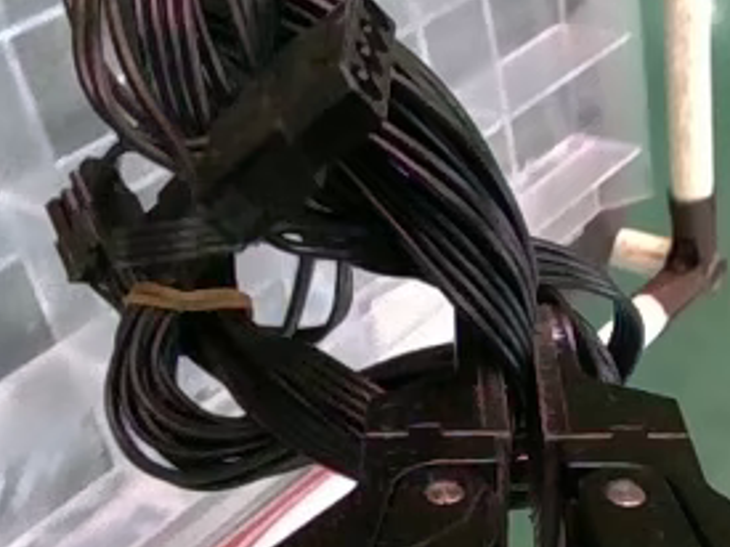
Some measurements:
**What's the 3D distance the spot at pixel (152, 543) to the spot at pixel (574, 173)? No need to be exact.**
0.36 meters

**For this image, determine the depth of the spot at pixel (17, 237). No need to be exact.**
0.47 meters

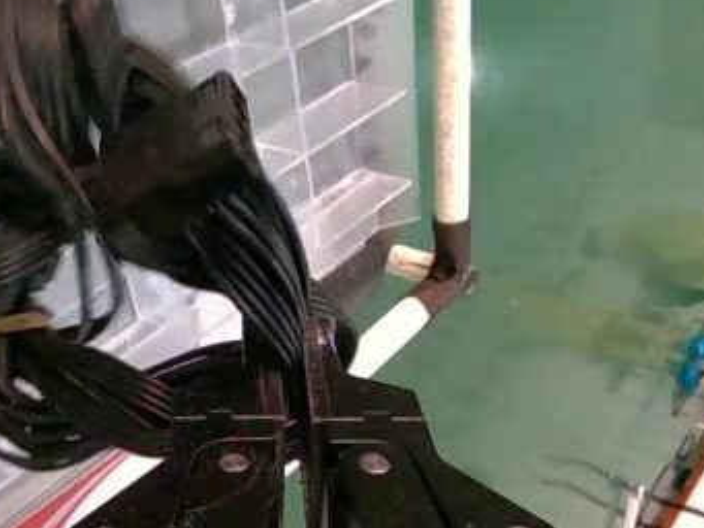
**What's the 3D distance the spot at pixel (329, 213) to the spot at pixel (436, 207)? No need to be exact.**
0.12 meters

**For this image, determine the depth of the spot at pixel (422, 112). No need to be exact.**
0.79 meters

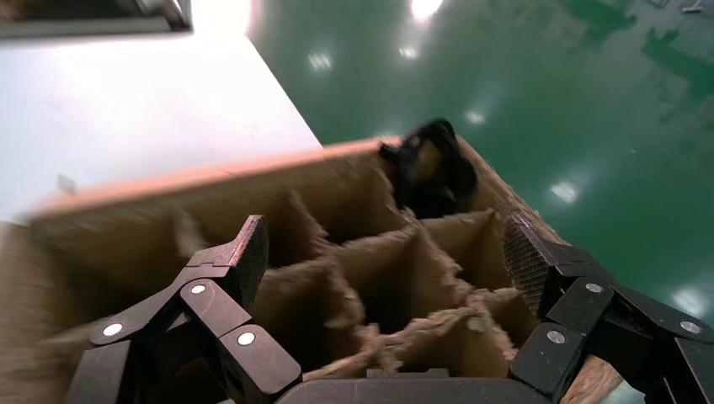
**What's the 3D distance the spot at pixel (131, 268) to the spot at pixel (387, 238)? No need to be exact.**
0.23 meters

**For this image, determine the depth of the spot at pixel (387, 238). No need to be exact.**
0.32 meters

